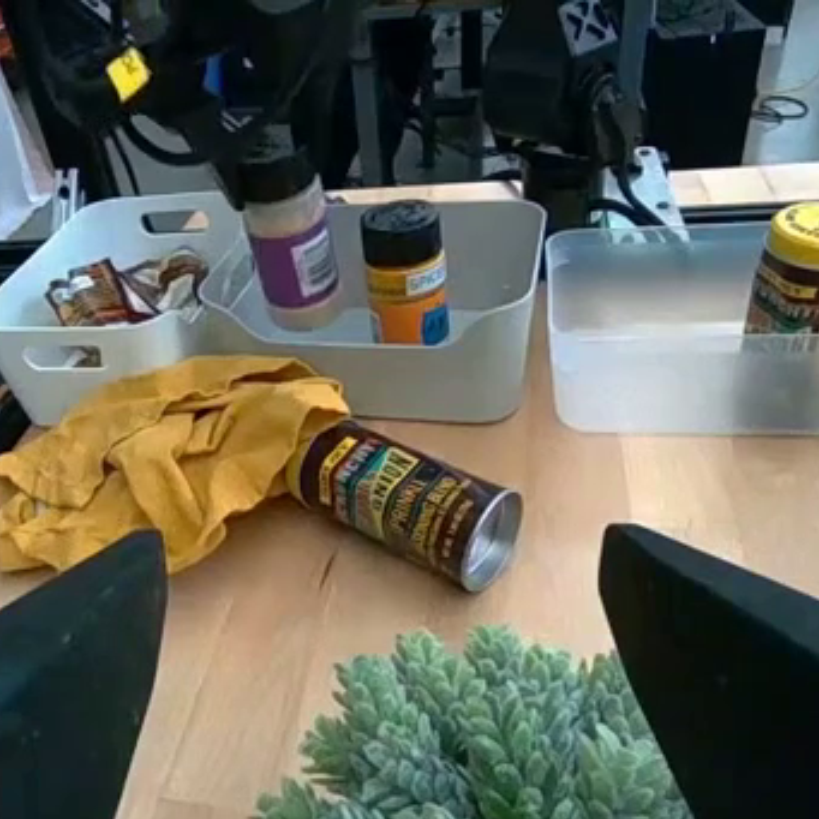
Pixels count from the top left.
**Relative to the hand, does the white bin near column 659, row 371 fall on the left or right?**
right

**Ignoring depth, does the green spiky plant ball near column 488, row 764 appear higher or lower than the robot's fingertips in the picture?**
lower

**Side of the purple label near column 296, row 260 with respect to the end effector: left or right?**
left

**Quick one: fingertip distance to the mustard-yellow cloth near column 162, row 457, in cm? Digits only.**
28.2

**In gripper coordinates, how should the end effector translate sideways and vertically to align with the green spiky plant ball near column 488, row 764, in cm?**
right by 2.7, then down by 6.6

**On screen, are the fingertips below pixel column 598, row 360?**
yes

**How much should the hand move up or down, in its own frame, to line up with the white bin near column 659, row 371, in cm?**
down by 5.6

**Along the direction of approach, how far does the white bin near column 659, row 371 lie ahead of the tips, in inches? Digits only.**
11.4

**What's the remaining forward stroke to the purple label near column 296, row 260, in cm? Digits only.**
33.8

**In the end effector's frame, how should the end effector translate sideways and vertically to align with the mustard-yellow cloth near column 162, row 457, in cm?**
left by 8.1, then down by 9.0

